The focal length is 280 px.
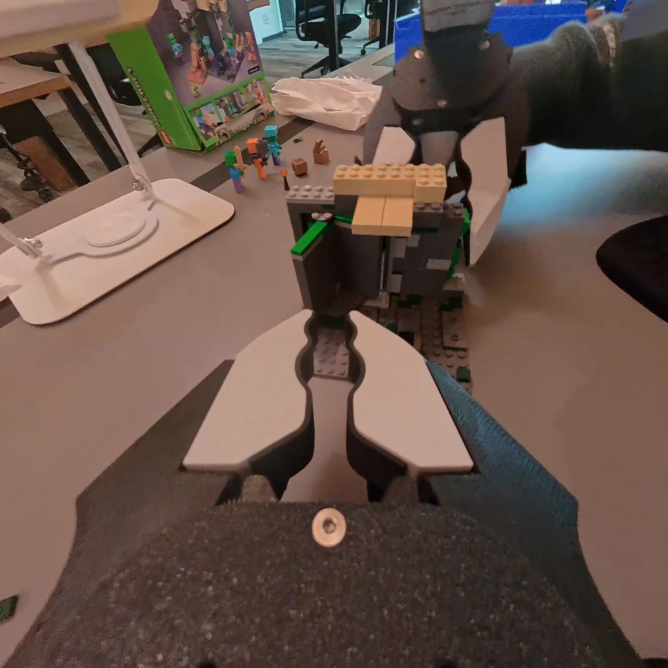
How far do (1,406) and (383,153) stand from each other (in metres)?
0.329

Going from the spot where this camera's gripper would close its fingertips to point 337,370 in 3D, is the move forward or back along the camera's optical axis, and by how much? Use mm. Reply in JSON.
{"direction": "forward", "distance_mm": 54}

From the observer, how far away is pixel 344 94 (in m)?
0.443

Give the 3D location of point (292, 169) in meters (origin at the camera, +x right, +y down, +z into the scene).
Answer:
(-0.058, -0.229, 0.390)

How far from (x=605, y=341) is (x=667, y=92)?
0.658ft

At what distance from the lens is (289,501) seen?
6.23 inches

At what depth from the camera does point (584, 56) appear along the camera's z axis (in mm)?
215

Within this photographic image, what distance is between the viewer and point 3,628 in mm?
132

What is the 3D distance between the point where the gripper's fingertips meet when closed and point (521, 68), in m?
0.267

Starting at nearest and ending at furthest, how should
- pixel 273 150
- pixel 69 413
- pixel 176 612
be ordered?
pixel 176 612 → pixel 69 413 → pixel 273 150

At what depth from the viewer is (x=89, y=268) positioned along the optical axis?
0.282 m

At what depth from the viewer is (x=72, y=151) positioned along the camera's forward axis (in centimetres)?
239.6

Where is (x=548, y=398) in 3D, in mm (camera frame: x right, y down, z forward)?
(136, 41, 177)

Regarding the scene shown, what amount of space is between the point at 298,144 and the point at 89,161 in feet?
9.310

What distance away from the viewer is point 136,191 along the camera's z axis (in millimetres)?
373

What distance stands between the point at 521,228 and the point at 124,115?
4015 mm

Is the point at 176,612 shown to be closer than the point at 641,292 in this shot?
Yes

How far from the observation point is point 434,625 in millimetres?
39

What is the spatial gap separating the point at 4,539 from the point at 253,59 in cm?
64.9

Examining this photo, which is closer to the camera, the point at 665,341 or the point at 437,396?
the point at 437,396

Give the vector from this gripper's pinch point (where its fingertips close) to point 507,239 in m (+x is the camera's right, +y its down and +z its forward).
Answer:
(0.168, -0.082, 0.127)

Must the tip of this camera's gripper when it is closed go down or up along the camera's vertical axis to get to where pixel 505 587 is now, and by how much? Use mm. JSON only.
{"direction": "down", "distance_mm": 48}

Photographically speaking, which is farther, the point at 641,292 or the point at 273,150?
the point at 273,150

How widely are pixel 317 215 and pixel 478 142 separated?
0.379 ft

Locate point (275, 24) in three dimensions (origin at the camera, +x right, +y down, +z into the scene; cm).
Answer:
(-99.9, -529.8, 480.4)

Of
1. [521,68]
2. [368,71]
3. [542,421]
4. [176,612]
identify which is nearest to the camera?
[176,612]

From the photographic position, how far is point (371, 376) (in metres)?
0.088
